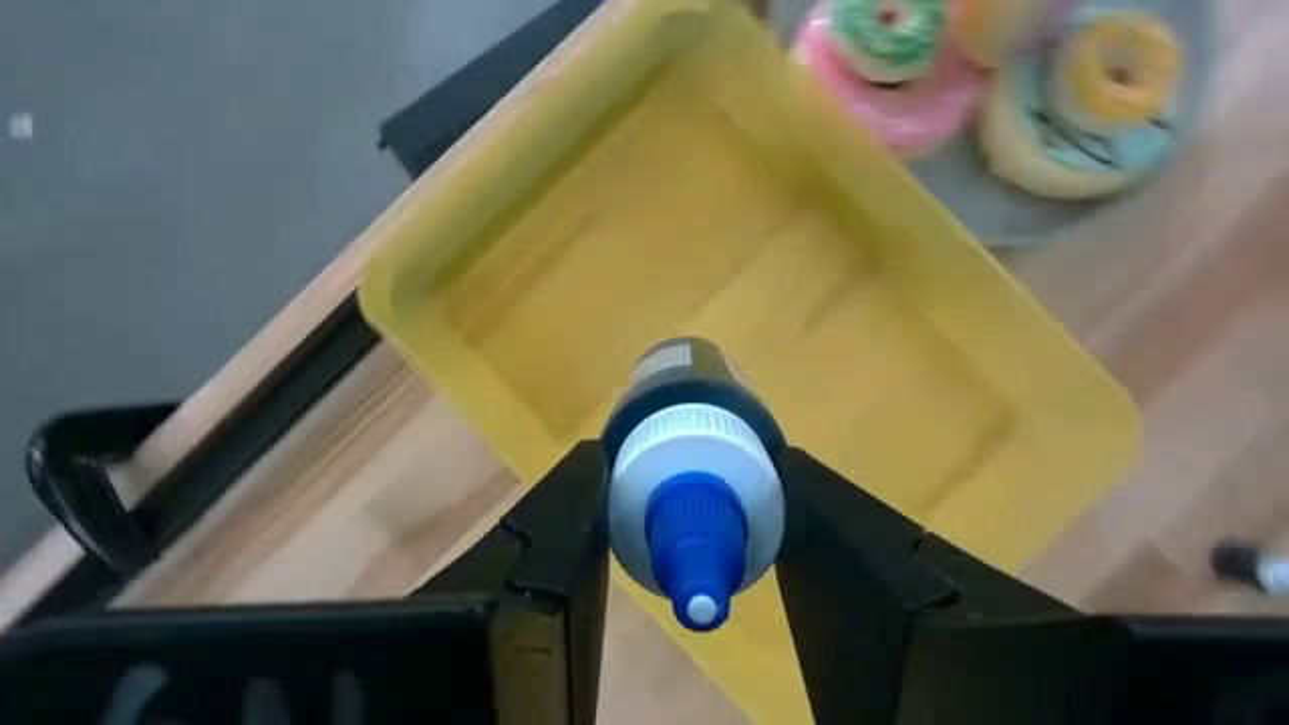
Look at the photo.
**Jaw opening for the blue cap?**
1 centimeter

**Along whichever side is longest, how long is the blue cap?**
2 centimeters

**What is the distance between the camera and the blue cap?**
8 centimeters

